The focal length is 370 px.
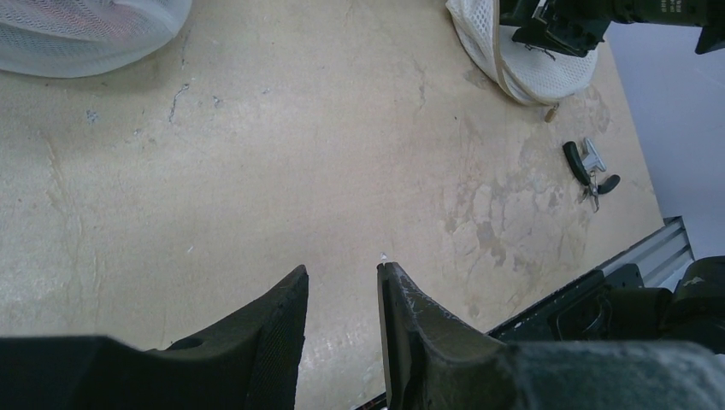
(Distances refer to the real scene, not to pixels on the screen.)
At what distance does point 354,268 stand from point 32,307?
0.18 metres

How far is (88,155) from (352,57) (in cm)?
20.4

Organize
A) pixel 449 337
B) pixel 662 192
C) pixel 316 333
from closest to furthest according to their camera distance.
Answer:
pixel 449 337 < pixel 316 333 < pixel 662 192

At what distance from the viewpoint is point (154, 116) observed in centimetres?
22.4

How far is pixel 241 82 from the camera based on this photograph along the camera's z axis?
10.10 inches

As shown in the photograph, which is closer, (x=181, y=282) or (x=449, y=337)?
(x=449, y=337)

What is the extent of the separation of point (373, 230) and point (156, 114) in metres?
0.17

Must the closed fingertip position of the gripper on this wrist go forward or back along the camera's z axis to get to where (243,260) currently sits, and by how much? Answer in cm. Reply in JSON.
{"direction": "forward", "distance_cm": 8.9}

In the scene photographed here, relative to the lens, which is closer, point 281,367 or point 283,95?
point 281,367

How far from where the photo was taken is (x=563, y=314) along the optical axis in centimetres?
38.1

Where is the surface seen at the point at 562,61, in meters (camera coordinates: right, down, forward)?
(0.218, -0.165, 0.409)

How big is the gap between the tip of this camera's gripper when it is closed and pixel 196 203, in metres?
0.13

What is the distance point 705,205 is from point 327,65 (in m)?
0.62

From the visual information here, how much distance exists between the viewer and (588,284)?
0.43 metres

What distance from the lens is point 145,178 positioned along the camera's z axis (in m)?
0.22

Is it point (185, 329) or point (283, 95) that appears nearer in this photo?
point (185, 329)

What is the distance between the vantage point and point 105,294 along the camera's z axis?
0.645 ft

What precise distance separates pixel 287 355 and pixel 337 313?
0.16 meters

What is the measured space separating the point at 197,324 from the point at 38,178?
114mm

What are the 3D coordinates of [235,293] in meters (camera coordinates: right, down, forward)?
(-0.083, 0.053, 0.231)

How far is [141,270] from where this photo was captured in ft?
0.68

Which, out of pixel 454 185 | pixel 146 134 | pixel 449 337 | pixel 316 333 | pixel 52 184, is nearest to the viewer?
pixel 449 337

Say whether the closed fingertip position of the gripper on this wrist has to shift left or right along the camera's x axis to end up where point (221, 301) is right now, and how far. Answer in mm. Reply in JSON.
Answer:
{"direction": "left", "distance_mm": 83}

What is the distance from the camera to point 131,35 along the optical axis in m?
0.18

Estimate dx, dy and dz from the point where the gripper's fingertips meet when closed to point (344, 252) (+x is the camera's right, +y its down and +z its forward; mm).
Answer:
(-10, 8, 128)

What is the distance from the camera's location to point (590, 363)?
33 millimetres

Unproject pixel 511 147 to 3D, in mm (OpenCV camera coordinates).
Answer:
(158, -67, 402)
